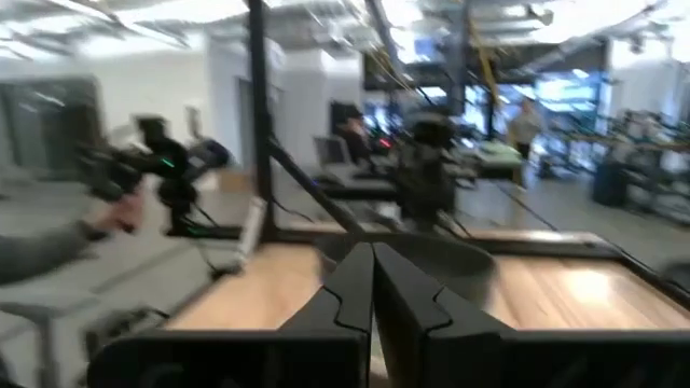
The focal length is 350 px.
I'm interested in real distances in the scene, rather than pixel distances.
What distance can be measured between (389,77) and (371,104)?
18.13 inches

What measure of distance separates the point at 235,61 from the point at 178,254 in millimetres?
3443

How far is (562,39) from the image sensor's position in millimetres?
4757

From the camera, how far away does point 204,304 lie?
0.53 meters

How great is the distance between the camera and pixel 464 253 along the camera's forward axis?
0.33 m

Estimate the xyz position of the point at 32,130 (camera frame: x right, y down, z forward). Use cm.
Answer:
(-422.2, -89.5, 472.2)

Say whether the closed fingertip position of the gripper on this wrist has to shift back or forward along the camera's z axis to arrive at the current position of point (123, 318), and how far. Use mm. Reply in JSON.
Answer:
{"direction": "forward", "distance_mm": 298}

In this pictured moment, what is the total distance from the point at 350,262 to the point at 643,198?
5.52m

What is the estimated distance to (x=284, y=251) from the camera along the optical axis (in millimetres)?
751

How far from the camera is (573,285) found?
1.911ft

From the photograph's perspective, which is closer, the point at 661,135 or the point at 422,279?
the point at 422,279

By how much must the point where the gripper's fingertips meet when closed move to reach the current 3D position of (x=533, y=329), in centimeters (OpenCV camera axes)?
(24.1, 15.7, 34.8)

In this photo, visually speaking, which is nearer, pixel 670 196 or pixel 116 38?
pixel 670 196

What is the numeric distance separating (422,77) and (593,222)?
2774mm

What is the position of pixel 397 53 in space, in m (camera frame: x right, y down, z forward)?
(0.773, -2.015, 4.906)

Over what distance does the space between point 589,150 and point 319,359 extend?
597.4 centimetres

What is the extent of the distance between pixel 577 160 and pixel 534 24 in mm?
1973

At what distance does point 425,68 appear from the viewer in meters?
4.86

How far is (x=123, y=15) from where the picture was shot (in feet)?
14.55

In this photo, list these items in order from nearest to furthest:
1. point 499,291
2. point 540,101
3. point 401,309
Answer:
point 401,309
point 499,291
point 540,101

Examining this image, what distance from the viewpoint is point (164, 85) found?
16.461ft

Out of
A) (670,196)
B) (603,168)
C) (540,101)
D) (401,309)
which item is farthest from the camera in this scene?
(540,101)

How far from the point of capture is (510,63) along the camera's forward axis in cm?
493.2

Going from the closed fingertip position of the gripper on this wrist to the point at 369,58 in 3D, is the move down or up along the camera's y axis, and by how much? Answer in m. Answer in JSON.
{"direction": "up", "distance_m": 2.045}

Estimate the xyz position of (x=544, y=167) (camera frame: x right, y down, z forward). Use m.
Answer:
(2.974, -0.423, 5.095)

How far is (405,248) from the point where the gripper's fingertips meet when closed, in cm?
26.0
